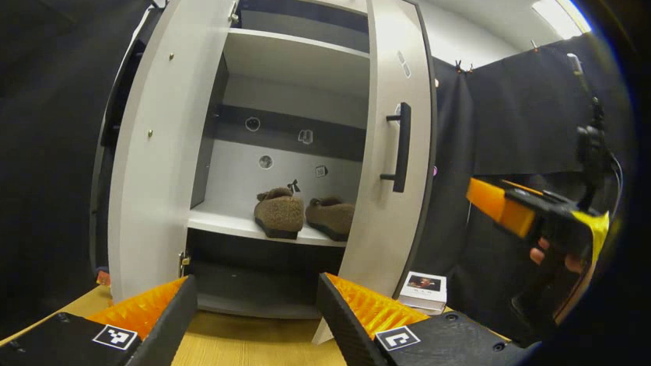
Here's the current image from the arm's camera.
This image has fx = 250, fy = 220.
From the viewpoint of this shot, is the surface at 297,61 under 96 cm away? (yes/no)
Yes
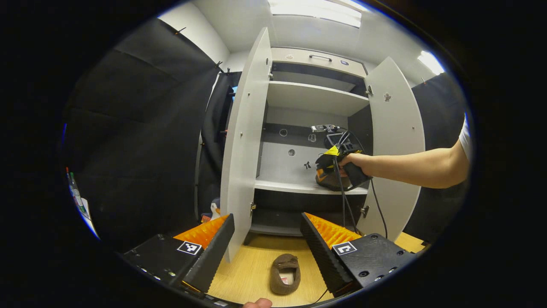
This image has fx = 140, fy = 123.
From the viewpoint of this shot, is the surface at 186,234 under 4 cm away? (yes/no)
No
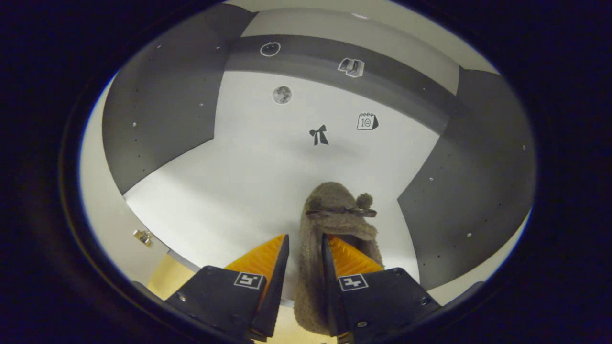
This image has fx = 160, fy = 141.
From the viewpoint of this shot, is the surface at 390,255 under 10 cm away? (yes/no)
No
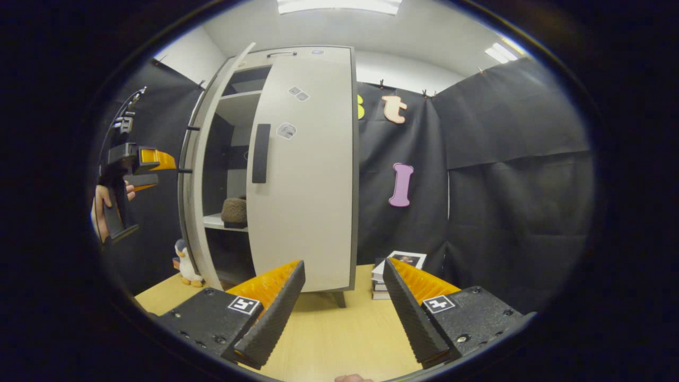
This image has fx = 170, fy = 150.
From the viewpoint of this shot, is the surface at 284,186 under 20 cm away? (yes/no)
No
